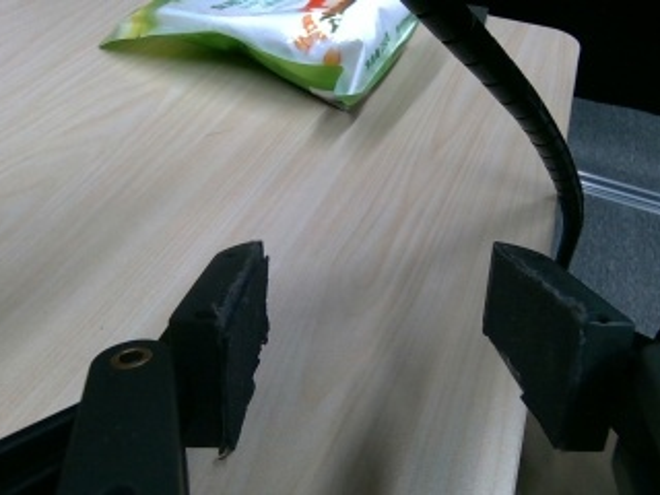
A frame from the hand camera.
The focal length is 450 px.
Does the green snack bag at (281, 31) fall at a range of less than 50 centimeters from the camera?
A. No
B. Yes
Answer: B. Yes
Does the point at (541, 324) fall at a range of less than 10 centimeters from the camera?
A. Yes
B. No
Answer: A. Yes
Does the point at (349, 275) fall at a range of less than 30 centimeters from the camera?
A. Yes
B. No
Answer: A. Yes
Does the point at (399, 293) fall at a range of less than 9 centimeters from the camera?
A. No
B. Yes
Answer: A. No
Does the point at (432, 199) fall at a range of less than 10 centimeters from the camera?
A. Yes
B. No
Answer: B. No
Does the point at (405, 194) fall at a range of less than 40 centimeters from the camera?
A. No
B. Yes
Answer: B. Yes
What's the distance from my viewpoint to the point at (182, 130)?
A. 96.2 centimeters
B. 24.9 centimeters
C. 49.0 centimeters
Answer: B. 24.9 centimeters
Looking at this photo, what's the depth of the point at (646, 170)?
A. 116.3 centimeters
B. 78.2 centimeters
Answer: A. 116.3 centimeters
